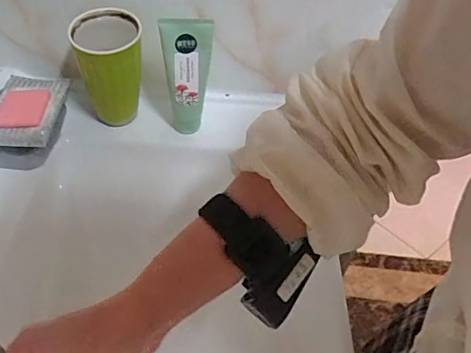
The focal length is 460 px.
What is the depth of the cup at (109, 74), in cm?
56.1
